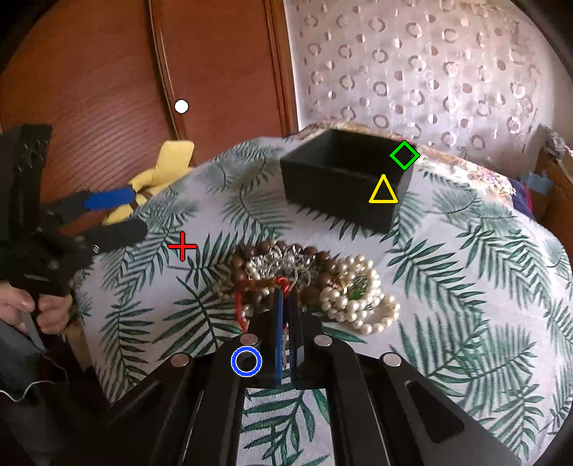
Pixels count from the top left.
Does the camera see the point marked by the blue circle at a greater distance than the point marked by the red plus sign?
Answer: No.
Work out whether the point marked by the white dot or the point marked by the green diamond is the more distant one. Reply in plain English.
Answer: From the camera's viewpoint, the farther of the point marked by the white dot and the point marked by the green diamond is the point marked by the white dot.
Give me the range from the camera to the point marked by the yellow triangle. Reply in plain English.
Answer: The camera sees the point marked by the yellow triangle at a depth of 17.3cm.
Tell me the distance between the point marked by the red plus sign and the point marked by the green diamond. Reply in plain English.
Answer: The distance separating the point marked by the red plus sign and the point marked by the green diamond is roughly 29.6cm.
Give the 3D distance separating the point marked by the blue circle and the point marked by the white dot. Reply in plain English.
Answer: Going straight from the point marked by the blue circle to the point marked by the white dot covers 97.8cm.
